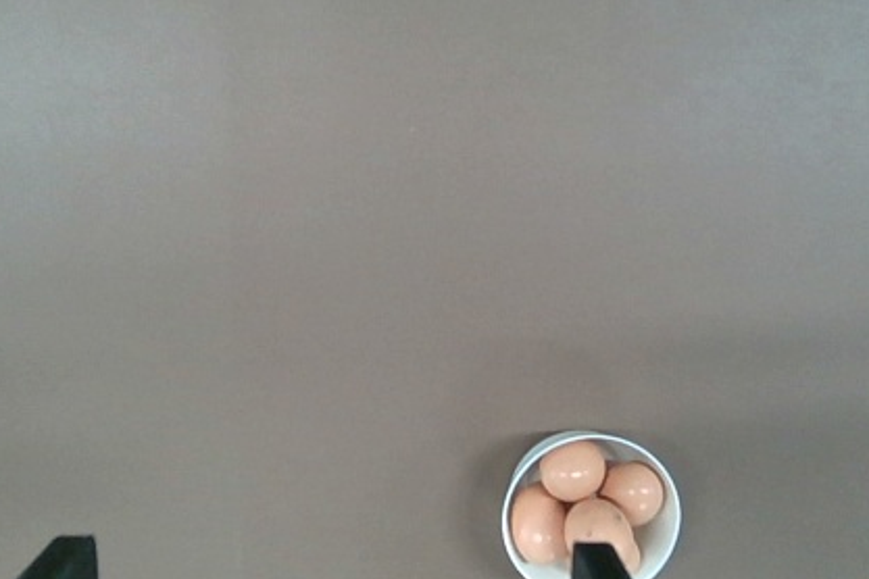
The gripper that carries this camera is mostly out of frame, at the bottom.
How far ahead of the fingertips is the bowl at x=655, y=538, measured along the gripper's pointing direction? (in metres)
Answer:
~0.363 m.
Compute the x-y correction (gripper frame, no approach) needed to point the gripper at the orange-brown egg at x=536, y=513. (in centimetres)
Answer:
10.9 cm right, 14.7 cm down.
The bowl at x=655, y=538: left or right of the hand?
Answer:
Right.
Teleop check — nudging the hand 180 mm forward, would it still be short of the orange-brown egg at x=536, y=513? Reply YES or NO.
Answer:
YES.
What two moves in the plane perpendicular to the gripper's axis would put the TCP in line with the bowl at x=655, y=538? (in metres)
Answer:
0.191 m right, 0.169 m down.
